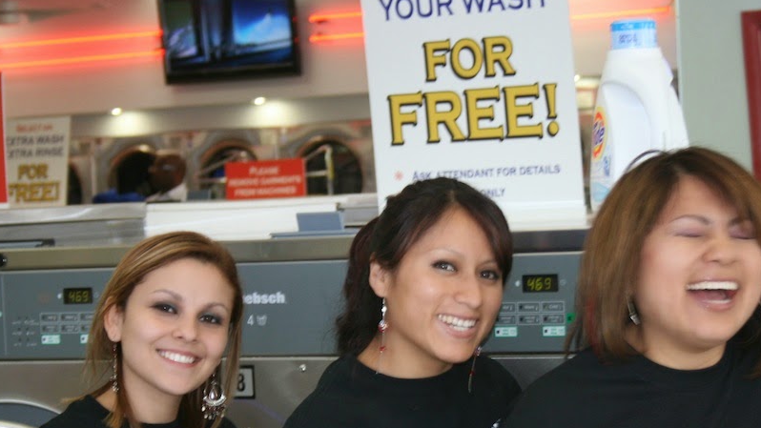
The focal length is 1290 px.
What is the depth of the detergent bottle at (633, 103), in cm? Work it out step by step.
Edges: (611, 23), (599, 206)
Actual size: about 34.3 cm
Size in the image = sqrt((611 - 599)^2 + (206 - 23)^2) = 183 px
Depth = focal length * actual size / size in the image = 1290 * 34.3 / 183 = 241.8 cm
